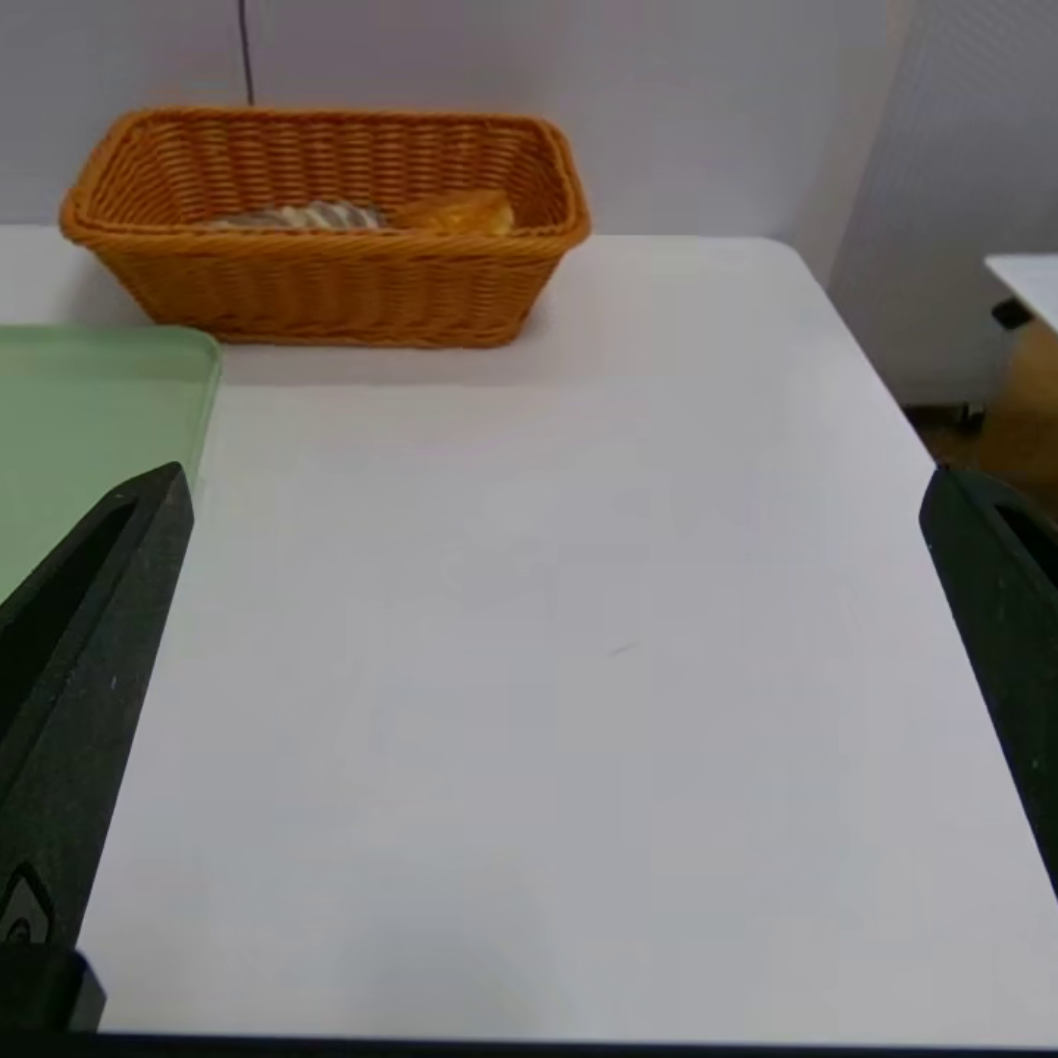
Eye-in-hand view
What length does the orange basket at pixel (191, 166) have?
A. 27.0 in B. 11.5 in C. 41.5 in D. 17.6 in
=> B
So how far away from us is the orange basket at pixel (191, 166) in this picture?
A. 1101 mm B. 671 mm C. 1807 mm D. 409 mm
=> B
